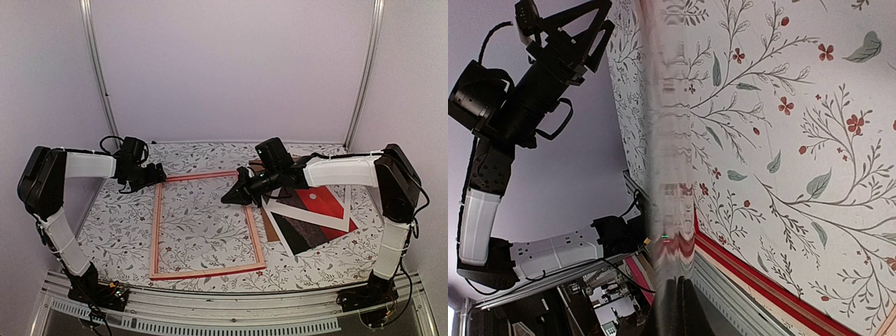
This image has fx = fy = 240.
The surface at (x=617, y=89) lies at roughly 51 centimetres from the camera.
The surface at (x=481, y=140) appears at a camera distance of 24 centimetres.
Of the surface at (x=680, y=121) and the surface at (x=543, y=212), the one sitting further away is the surface at (x=543, y=212).
Looking through the camera, the surface at (x=559, y=290) is about 86 centimetres away.
From where the picture was taken, the surface at (x=786, y=185) is about 19 centimetres away.
